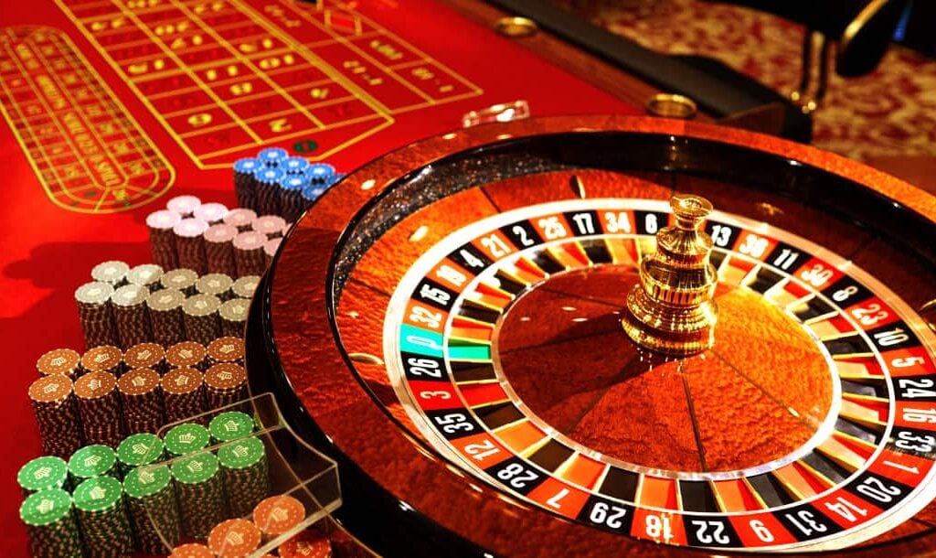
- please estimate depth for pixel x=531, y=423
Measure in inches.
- About 53.6 in.
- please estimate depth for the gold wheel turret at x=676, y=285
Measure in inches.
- About 55.6 in.
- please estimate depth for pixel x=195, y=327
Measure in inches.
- About 61.0 in.
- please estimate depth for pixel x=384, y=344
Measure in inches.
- About 55.8 in.
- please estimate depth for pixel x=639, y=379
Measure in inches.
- About 55.4 in.
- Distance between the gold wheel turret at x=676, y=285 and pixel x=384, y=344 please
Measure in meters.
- About 0.278 m.
